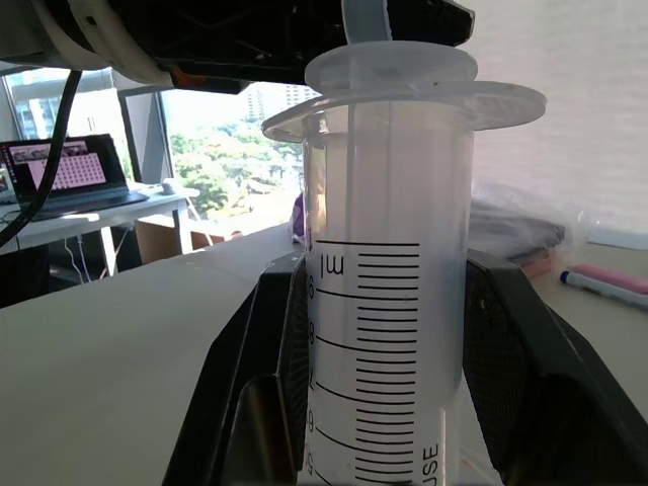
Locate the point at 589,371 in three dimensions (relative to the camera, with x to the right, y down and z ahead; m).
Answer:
(0.040, 0.019, 0.059)

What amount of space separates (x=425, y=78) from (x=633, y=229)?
25.75 inches

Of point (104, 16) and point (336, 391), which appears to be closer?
point (336, 391)

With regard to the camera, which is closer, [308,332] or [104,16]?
[308,332]

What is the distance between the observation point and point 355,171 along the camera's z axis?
3.11 inches

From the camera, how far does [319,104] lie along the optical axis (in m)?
0.081

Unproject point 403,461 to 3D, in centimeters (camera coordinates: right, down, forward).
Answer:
(1.8, 4.6, 8.4)

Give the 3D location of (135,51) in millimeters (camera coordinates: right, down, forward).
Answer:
(-60, -62, 130)

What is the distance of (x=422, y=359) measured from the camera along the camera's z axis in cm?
8.1

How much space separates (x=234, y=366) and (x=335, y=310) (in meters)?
0.026

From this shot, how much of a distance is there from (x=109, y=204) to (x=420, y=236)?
97.6cm

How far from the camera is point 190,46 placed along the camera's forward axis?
121mm

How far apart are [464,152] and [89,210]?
38.31 inches

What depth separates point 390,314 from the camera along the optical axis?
7.9 centimetres

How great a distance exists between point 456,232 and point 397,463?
0.050m

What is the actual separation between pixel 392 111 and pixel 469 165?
0.022 metres

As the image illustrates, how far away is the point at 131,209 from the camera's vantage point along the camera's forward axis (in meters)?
0.906

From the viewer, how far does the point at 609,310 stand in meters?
0.407

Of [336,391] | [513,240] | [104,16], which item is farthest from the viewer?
[513,240]

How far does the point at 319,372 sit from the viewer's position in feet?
0.287

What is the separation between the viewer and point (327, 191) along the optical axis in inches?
3.28

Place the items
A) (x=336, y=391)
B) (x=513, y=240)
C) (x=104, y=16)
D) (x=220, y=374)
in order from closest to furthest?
1. (x=220, y=374)
2. (x=336, y=391)
3. (x=104, y=16)
4. (x=513, y=240)

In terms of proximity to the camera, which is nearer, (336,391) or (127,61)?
(336,391)
